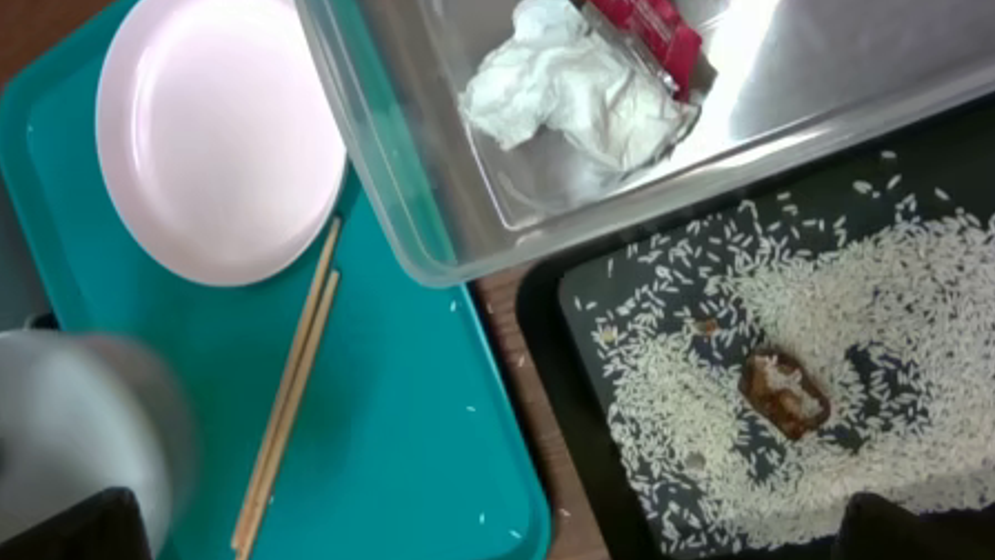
How far must you still advance to be level with the plate near (218, 136)?
(A) 367 millimetres
(B) 216 millimetres
(C) 1058 millimetres
(D) 623 millimetres
A
if the hand moves 100 millimetres straight ahead, does it still fall short of the chopstick near (327, 250)
(A) No
(B) Yes
B
Could you tell me how far to the left or right the chopstick near (327, 250) is from the fingers?
(A) right 96 millimetres
(B) left 96 millimetres
B
How far should you strafe to line up with the plate near (218, 136)?
(A) right 169 millimetres
(B) left 169 millimetres
B
